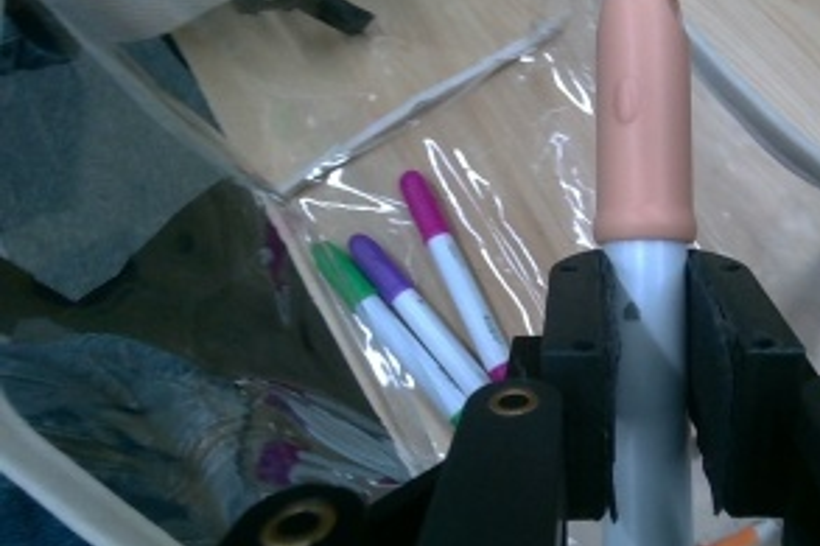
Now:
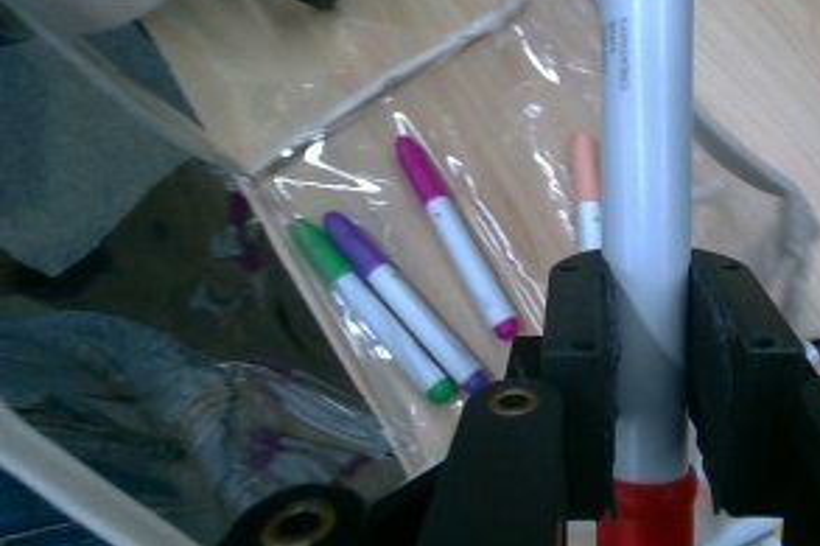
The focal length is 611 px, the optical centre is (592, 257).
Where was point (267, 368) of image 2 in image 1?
[285, 387]
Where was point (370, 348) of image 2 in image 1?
[393, 374]
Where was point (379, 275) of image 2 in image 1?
[403, 300]
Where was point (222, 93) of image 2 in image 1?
[251, 115]
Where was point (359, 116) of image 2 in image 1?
[387, 138]
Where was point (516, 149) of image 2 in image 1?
[544, 175]
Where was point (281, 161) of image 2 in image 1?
[307, 183]
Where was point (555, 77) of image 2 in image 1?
[585, 102]
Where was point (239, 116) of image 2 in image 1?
[267, 138]
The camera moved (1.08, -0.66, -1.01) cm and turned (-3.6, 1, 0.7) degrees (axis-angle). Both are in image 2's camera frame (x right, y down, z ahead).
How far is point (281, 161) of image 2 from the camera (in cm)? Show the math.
In image 1: (307, 183)
Lens distortion: small
With the camera's turn undone = (307, 183) rotated by (3.6, -1, -0.7) degrees = (290, 147)
Shift in y = 147 - 161 = -14 px
Pixels from centre = 147 - 257 = -110 px
Depth = (focal length * move down - pixels from centre * move ahead) / shift = (611 * (-0.66) - (-110) * (-1.01)) / (-14) = (-403.26 - 111.1) / (-14) = -514.36 / (-14) = 36.7 cm
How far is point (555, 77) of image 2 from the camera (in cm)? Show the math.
In image 1: (585, 102)
Lens distortion: small
With the camera's turn undone = (585, 102) rotated by (3.6, -1, -0.7) degrees = (572, 61)
Shift in x = 572 - 555 = 17 px
Pixels from centre = 572 - 592 = -20 px
Depth = (focal length * move right - pixels from centre * move ahead) / shift = (611 * 1.08 - (-20) * (-1.01)) / 17 = (659.88 - 20.2) / 17 = 639.68 / 17 = 37.6 cm
